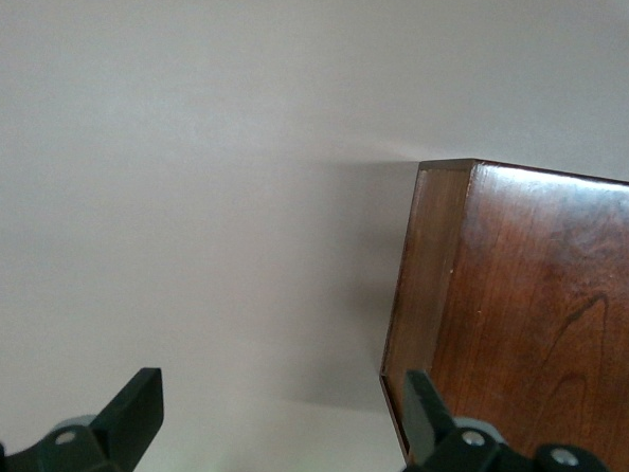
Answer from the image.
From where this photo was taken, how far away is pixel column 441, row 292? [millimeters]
440 mm
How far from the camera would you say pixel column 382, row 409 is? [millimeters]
674 mm
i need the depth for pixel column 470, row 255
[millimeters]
415 mm
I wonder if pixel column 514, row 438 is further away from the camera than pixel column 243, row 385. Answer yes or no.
no
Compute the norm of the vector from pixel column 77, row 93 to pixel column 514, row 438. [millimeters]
727 mm
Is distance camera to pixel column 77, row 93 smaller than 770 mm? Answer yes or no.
yes
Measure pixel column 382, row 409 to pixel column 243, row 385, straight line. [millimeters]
233 mm
